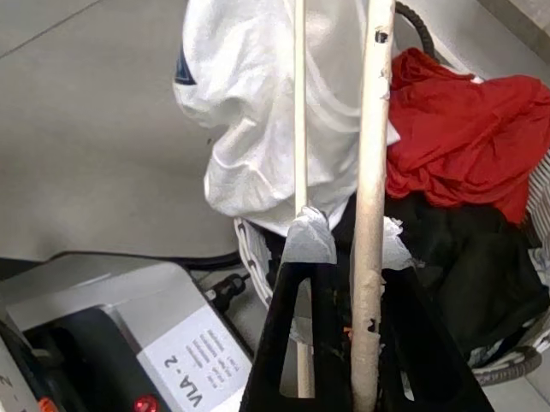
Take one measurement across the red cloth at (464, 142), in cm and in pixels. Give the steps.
Real span: about 13.3 cm
Edges: (451, 206), (477, 84)
Span in pixels = sqrt((477 - 451)^2 + (206 - 84)^2) = 125 px
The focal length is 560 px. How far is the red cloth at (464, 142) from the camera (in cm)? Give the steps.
Depth = focal length * real span / span in pixels = 560 * 13.3 / 125 = 59.6 cm
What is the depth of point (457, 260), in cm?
57.4
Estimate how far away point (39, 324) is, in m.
0.654
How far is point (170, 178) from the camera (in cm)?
101.7
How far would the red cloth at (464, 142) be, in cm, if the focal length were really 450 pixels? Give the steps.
Depth = focal length * real span / span in pixels = 450 * 13.3 / 125 = 47.9 cm
